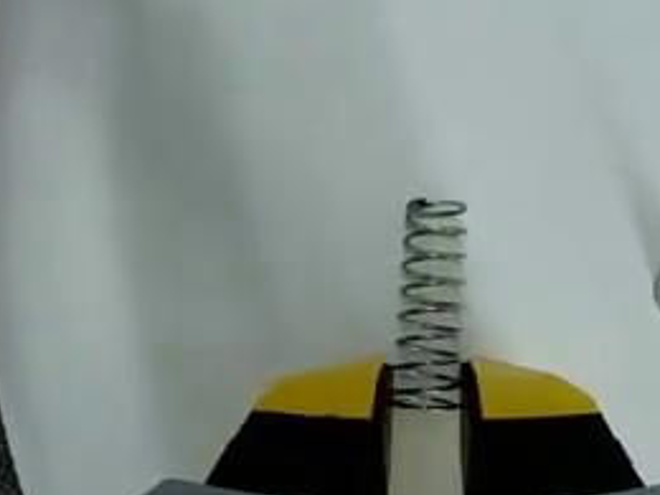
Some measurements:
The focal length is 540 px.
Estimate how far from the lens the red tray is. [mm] No red tray in view
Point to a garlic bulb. No garlic bulb in view
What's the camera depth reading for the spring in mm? 135
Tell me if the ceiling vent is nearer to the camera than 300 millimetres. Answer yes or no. No ceiling vent in view
